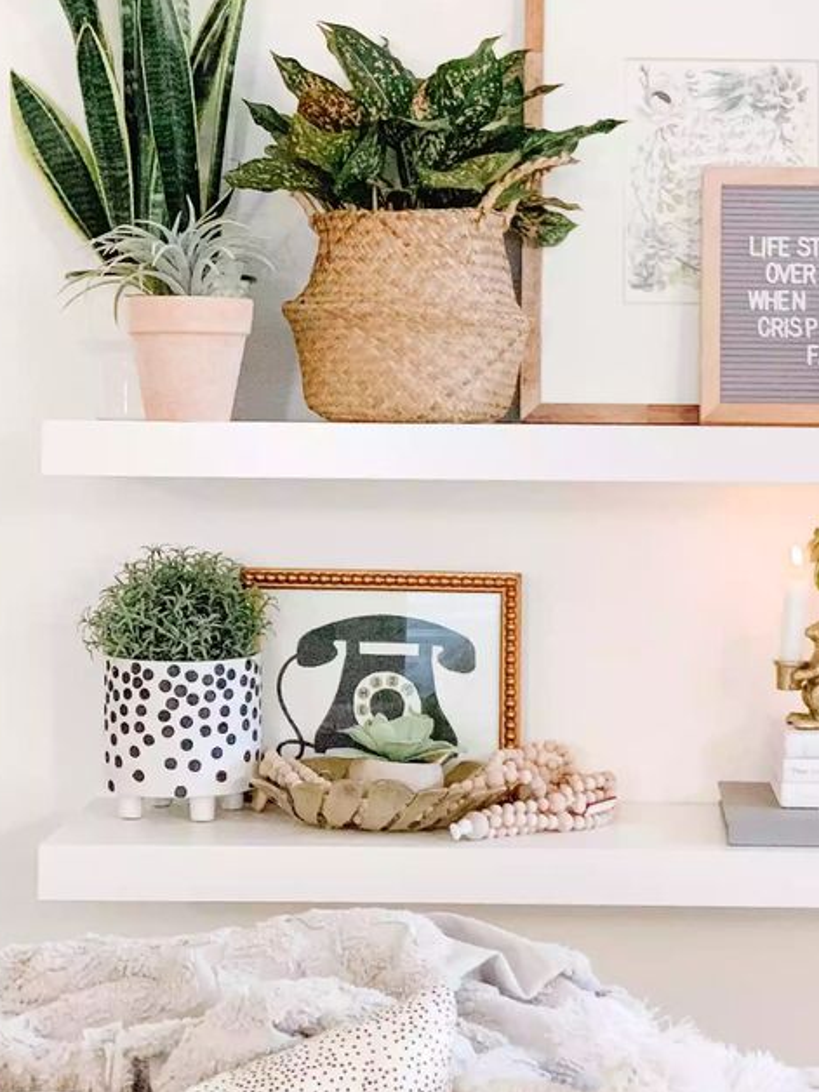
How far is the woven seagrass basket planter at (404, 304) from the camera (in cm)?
176.2
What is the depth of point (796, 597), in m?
1.848
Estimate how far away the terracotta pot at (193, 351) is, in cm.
177.2
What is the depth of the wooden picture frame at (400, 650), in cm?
195.5
